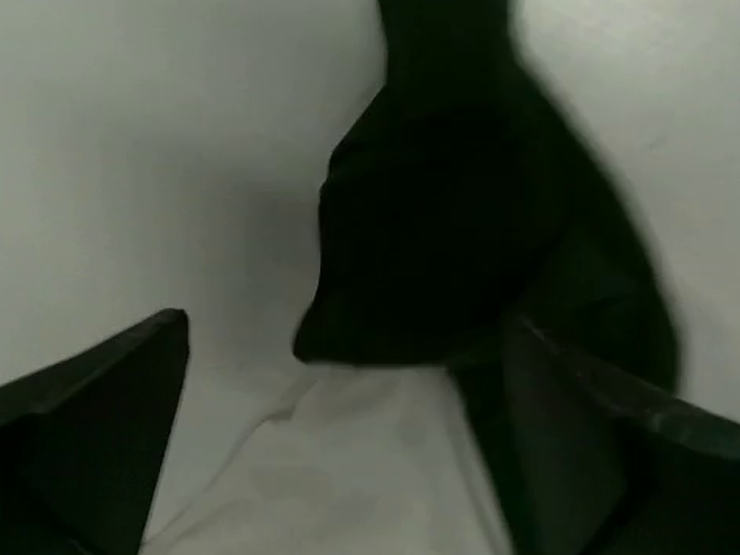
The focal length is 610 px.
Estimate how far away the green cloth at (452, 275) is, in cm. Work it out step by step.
Physical span ~ 13.5 cm
Edges: (295, 354), (617, 194)
Span in pixels = sqrt((617 - 295)**2 + (354 - 194)**2) = 360 px
Depth = focal length * physical span / span in pixels = 610 * 13.5 / 360 = 22.9 cm
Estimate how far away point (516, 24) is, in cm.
19.8
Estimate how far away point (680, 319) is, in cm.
22.6
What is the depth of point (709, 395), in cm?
23.5
